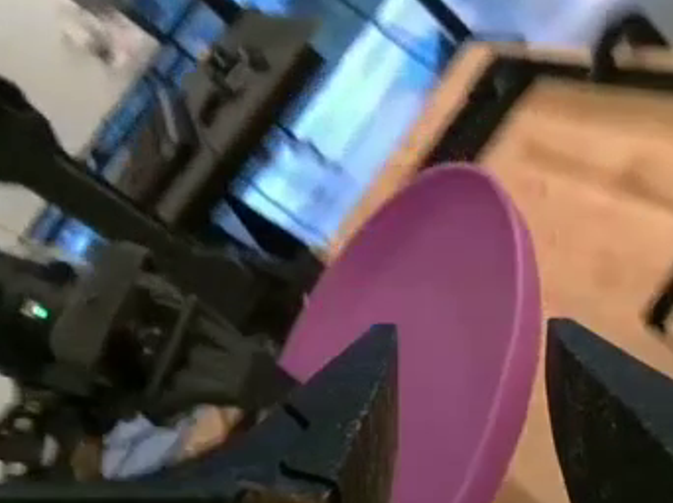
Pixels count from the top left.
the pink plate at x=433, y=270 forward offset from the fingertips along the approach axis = 17.2 centimeters.
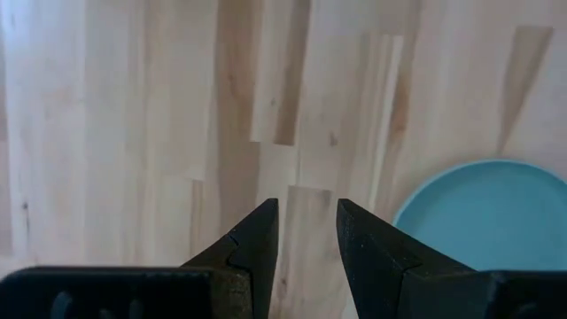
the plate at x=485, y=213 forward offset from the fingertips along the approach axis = 14.8 centimeters.
